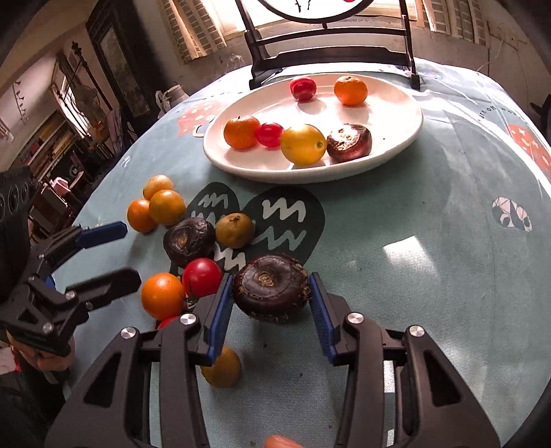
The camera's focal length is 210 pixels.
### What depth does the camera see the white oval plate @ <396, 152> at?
About 132 millimeters.

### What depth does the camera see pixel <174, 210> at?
About 190 millimeters.

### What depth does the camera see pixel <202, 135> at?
About 312 millimeters.

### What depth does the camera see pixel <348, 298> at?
About 117 millimeters.

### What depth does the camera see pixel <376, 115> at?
About 209 millimeters.

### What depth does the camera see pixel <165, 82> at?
About 1192 millimeters.

